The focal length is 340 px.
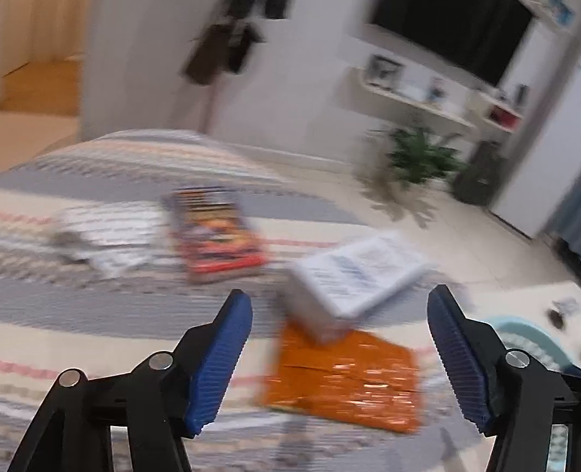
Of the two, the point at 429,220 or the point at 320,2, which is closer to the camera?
the point at 320,2

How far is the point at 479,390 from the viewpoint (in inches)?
2.53

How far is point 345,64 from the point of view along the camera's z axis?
1.59 metres

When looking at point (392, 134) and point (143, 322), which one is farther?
point (392, 134)

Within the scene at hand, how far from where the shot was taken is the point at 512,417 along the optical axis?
51 millimetres

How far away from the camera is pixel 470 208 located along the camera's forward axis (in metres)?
2.31

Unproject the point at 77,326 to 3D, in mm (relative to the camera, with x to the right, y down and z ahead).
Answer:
(-142, 61, 183)

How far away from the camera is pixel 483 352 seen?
0.07 m

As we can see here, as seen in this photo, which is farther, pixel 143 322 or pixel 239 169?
pixel 239 169

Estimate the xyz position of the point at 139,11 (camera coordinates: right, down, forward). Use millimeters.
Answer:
(-753, -1001, 1188)

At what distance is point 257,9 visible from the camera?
3.478 ft

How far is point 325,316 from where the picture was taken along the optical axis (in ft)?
0.69

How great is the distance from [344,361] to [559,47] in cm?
288.3

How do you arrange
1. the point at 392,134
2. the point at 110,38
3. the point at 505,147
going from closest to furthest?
the point at 110,38 < the point at 392,134 < the point at 505,147

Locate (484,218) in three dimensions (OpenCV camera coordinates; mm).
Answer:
(1481, -116, 2275)

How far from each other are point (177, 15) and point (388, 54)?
1.13 m

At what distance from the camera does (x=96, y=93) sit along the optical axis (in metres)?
1.41

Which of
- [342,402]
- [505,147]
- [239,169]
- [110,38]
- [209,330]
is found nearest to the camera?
[209,330]

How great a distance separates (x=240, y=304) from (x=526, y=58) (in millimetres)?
2636

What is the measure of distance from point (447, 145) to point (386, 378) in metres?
2.23

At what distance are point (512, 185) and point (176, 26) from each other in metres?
2.48

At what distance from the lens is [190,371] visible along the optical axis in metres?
0.08

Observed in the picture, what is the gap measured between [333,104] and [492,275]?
1369mm
